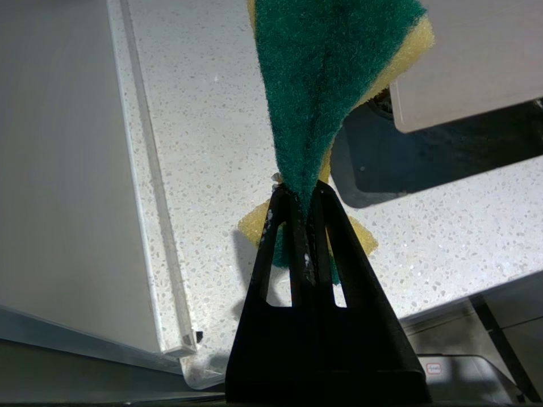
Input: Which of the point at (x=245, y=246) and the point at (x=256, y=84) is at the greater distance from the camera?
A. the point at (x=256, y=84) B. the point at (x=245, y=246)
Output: A
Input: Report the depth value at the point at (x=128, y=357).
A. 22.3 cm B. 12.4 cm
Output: A
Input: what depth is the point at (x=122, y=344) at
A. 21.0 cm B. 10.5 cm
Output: A
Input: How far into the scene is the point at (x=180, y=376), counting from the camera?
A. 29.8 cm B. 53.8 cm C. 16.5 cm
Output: A
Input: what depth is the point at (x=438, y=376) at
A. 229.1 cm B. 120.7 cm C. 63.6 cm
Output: C
